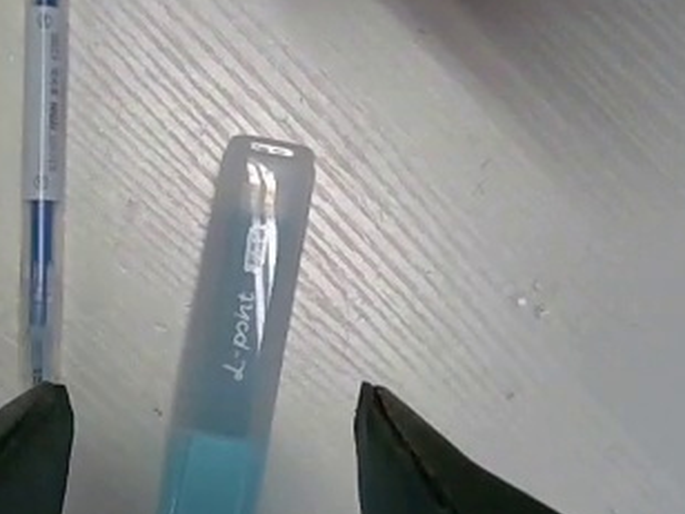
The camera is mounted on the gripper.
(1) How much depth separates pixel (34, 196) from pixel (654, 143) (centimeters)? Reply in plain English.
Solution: Pixel (654, 143) is farther from the camera than pixel (34, 196) by 3.6 cm.
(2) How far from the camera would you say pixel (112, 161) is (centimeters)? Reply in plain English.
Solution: The depth of pixel (112, 161) is 21.8 cm.
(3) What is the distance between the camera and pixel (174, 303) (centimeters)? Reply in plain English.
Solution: Measured from the camera, pixel (174, 303) is 21.7 cm away.
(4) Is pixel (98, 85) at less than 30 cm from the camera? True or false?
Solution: true
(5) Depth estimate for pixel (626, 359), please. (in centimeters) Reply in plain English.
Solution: Relative to the camera, pixel (626, 359) sits at a depth of 23.5 cm.
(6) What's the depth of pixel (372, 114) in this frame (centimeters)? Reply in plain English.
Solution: From the viewpoint of this photo, pixel (372, 114) is 23.1 cm away.
